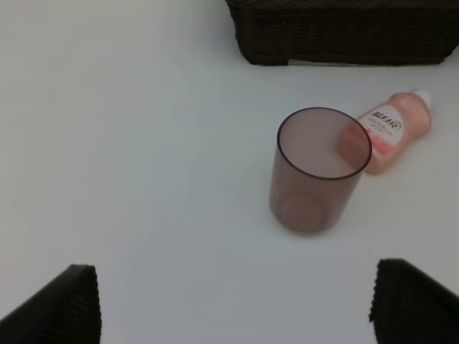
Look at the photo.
(1) How far should you strafe to line up with the pink bottle at (391, 127)?
Solution: To be in line with the pink bottle at (391, 127), the fingertips should slide 15.1 cm right.
(2) How far should you strafe to line up with the dark basket at (341, 32)?
Solution: To be in line with the dark basket at (341, 32), the fingertips should slide 12.0 cm right.
(3) How far should you strafe to line up with the cup at (318, 169)?
Solution: To be in line with the cup at (318, 169), the fingertips should slide 7.6 cm right.
